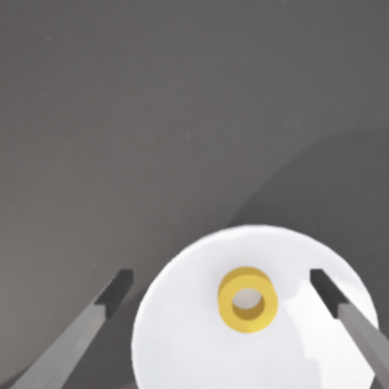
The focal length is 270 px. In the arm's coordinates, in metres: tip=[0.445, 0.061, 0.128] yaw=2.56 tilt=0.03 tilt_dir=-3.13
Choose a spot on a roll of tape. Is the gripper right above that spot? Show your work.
Roll of tape: pixel (255, 313)
Going straight down, the gripper lands at: (218, 237)
Error right in the image: about 0.036 m
Error up in the image: about -0.093 m
Image right, in the arm's axes = (cos(yaw), sin(yaw)) = (cos(2.56), sin(2.56)) = (-0.836, 0.549)
Image up, in the arm's axes = (-sin(yaw), cos(yaw)) = (-0.549, -0.836)
Move = error right * image right + error up * image up = 0.036 * (-0.836, 0.549) + (-0.093) * (-0.549, -0.836) = (0.021, 0.098) m
New position = tip + move = (0.445, 0.061) + (0.021, 0.098) = (0.466, 0.159) m
Distance to move = sqrt(0.021^2 + 0.098^2) = 0.100 m
Lined up (within 0.02 m)? 0.100 >= 0.02, so no
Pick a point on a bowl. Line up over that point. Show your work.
Bowl: pixel (265, 360)
Going straight down, the gripper lands at: (218, 237)
Error right in the image: about 0.048 m
Error up in the image: about -0.147 m
Image right, in the arm's axes = (cos(yaw), sin(yaw)) = (cos(2.56), sin(2.56)) = (-0.836, 0.549)
Image up, in the arm's axes = (-sin(yaw), cos(yaw)) = (-0.549, -0.836)
Move = error right * image right + error up * image up = 0.048 * (-0.836, 0.549) + (-0.147) * (-0.549, -0.836) = (0.041, 0.149) m
New position = tip + move = (0.445, 0.061) + (0.041, 0.149) = (0.486, 0.210) m
Distance to move = sqrt(0.041^2 + 0.149^2) = 0.155 m
Lined up to begin with (within 0.02 m)? 0.155 >= 0.02, so no
